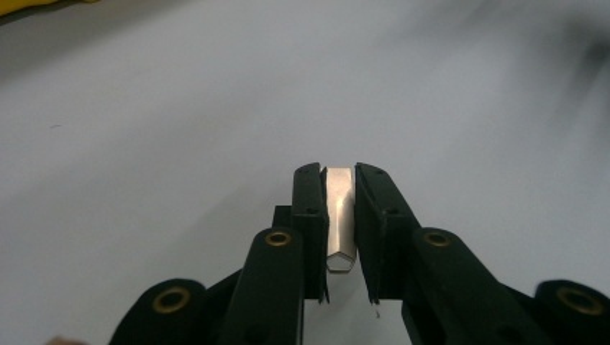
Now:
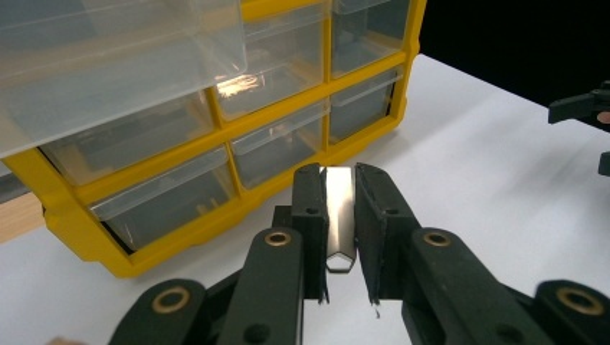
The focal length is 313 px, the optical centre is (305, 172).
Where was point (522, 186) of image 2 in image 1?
[423, 26]
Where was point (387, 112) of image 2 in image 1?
out of view
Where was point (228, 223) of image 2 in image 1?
out of view
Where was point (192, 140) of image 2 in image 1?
out of view
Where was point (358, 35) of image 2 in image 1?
out of view
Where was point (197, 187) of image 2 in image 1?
out of view
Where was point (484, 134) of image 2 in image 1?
out of view
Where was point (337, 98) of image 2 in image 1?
out of view
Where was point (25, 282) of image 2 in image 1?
out of view
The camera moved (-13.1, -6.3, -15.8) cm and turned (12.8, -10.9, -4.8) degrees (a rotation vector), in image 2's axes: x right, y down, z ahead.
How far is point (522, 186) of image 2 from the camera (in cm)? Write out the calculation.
Match in image 1: (423, 26)
Lens distortion: small
With the camera's turn undone = (423, 26) rotated by (-12.8, 10.9, 4.8) degrees = (495, 108)
Disparity in y = 108 - 186 = -78 px
Pixels from centre = 108 - 172 = -64 px
Depth = (focal length × move down - pixels from centre × move ahead) / disparity = (313 × (-6.3) - (-64) × (-15.8)) / (-78) = (-1971.9 - 1011.2) / (-78) = -2983.1 / (-78) = 38.2 cm
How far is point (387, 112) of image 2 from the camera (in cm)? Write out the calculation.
Match in image 1: out of view, so can't triangulate
Depth ≈ 43.6 cm
